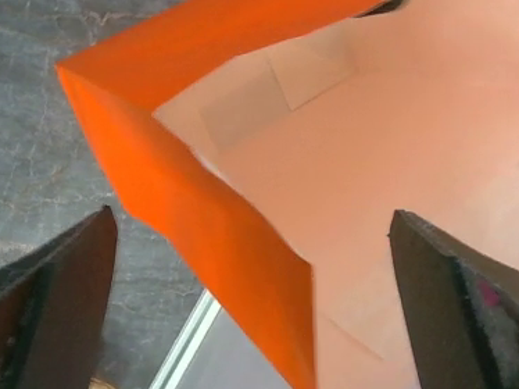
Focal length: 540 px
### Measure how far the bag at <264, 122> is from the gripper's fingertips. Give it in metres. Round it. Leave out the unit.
0.26

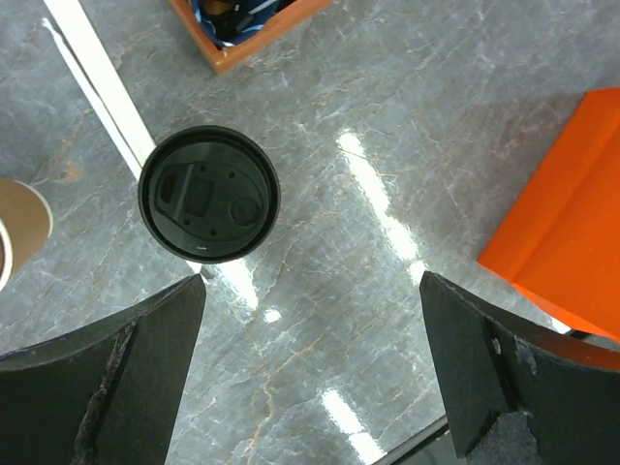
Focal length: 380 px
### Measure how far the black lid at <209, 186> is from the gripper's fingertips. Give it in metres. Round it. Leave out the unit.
0.11

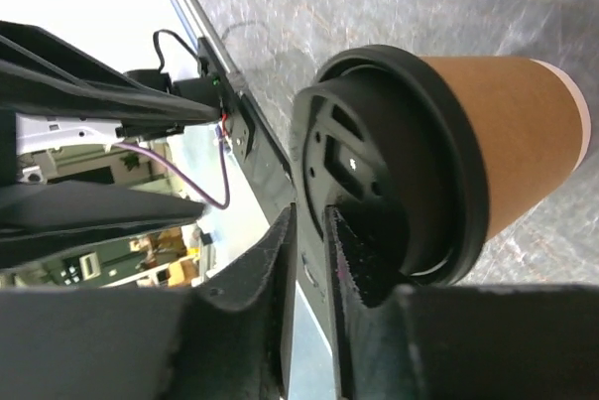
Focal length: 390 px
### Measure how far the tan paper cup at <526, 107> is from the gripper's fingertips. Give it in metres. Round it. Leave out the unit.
0.08

